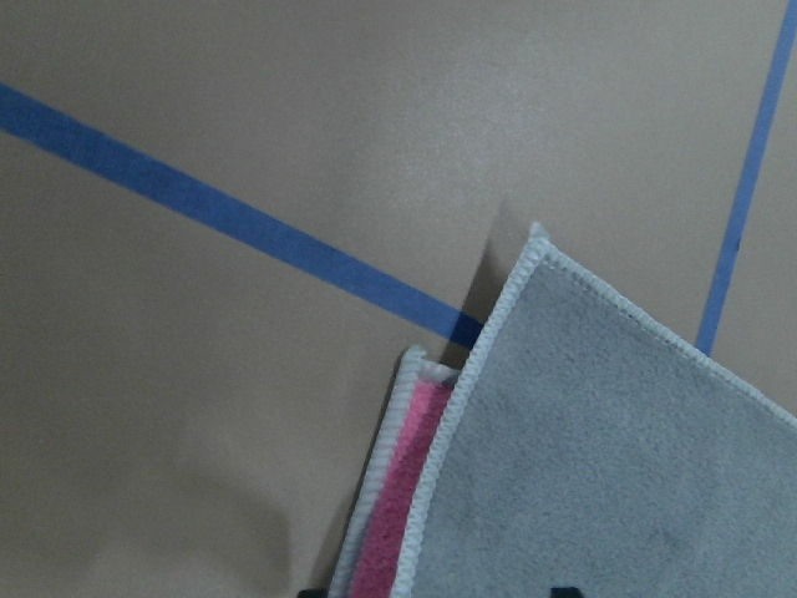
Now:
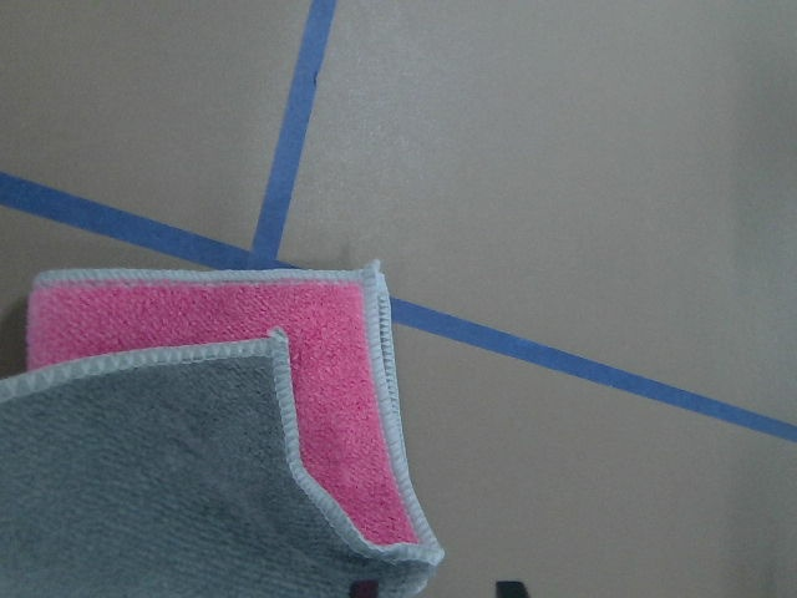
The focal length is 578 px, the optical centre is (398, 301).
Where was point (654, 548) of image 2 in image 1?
out of view
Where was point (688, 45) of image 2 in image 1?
out of view
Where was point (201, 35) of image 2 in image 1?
[662, 200]
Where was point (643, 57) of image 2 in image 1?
out of view
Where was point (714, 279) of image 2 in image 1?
out of view
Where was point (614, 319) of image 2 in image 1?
out of view
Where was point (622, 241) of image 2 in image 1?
out of view
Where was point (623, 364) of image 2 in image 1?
out of view
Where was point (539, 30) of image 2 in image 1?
out of view
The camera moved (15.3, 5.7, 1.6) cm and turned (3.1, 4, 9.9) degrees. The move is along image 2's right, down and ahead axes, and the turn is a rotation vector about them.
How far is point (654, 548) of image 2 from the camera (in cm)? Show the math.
Match in image 1: out of view, so can't triangulate
Estimated depth ≈ 29.1 cm
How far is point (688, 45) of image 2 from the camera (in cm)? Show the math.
Match in image 1: out of view, so can't triangulate
Estimated depth ≈ 35.3 cm
